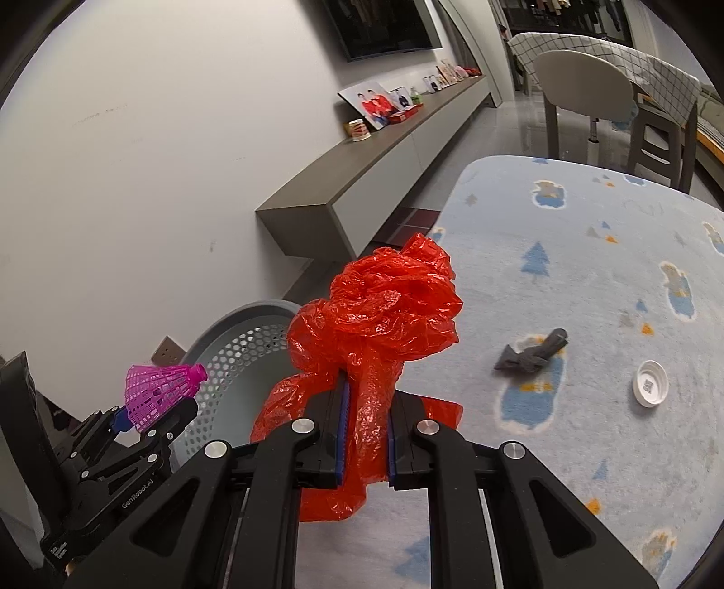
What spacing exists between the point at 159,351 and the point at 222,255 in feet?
1.119

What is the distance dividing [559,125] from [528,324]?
2.513m

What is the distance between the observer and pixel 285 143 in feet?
2.675

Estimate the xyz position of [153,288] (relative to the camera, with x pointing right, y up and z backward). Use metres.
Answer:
(-0.566, 0.056, -0.587)

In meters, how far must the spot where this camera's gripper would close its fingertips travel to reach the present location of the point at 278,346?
0.292

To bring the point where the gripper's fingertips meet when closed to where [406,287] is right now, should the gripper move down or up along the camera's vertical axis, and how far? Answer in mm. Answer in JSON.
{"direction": "up", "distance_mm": 46}

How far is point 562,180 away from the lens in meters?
0.329

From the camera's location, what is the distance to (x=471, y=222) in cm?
33.2

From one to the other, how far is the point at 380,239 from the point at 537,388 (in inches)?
38.41

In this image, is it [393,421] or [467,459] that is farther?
[393,421]

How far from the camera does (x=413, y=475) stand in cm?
6.4

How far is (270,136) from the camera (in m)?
0.759

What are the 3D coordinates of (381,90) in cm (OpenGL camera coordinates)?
(8.3, 103.2, -100.9)

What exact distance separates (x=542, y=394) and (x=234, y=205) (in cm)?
86.2

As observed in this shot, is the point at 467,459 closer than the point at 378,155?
Yes

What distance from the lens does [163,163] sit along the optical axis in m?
0.520

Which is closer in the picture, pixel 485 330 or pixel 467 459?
pixel 467 459

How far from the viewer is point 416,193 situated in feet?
4.099

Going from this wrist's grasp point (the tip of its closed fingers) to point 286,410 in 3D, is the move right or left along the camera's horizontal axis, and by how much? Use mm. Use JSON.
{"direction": "left", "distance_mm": 33}

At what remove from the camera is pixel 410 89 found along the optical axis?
110.0 centimetres

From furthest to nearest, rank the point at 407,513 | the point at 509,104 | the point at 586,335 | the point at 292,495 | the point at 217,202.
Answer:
the point at 509,104 > the point at 217,202 > the point at 586,335 > the point at 407,513 > the point at 292,495

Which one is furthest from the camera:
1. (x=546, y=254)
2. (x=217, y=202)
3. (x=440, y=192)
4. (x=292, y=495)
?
(x=440, y=192)

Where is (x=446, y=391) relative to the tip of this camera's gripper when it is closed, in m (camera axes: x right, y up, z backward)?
(0.066, -0.030, -0.084)

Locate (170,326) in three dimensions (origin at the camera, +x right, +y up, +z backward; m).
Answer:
(-0.548, -0.048, -0.647)

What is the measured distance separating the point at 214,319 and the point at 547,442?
853 mm

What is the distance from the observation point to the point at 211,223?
2.268 ft

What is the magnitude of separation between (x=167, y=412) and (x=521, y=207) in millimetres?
444
